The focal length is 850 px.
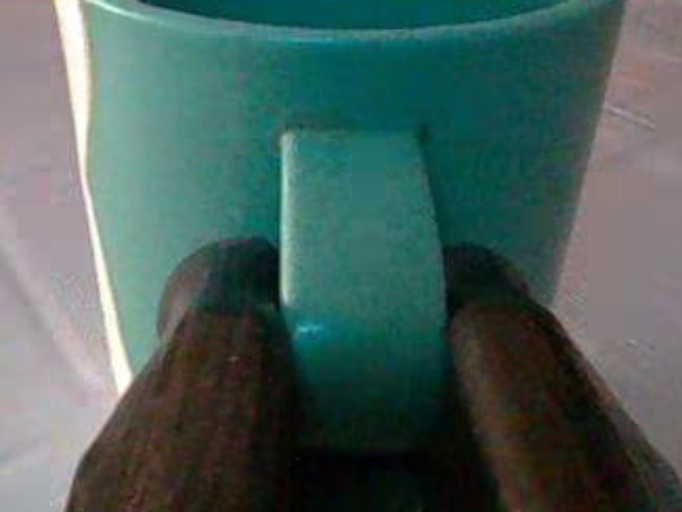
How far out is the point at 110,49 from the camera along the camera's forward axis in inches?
3.88

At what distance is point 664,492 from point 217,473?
0.033 metres

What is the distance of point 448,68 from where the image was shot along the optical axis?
0.295ft

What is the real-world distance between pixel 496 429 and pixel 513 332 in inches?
0.40

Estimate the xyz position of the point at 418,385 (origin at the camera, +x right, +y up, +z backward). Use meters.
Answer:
(0.006, -0.011, -0.074)

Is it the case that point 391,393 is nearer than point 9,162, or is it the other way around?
point 391,393

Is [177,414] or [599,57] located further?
[599,57]

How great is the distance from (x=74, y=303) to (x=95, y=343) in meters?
0.017

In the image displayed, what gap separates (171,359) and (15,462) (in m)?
0.099

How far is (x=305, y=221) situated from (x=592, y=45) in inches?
1.93

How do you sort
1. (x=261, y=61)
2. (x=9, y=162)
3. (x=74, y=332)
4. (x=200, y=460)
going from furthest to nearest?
(x=9, y=162) > (x=74, y=332) > (x=261, y=61) > (x=200, y=460)

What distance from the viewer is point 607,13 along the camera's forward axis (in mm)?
108

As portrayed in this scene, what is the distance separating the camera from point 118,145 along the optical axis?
10.7 centimetres

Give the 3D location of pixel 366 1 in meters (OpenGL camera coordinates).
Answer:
(0.005, 0.051, -0.171)

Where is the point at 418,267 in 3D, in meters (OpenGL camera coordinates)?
(0.007, -0.001, -0.077)

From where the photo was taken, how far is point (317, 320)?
7.3 centimetres

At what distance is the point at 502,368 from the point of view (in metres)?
0.069

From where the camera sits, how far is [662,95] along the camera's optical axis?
13.46 inches

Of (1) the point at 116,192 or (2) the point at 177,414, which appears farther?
(1) the point at 116,192

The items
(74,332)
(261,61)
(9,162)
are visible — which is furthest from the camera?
(9,162)

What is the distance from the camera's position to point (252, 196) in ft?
0.318

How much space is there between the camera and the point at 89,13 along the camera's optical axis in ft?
0.326

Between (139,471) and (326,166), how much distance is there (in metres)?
0.038
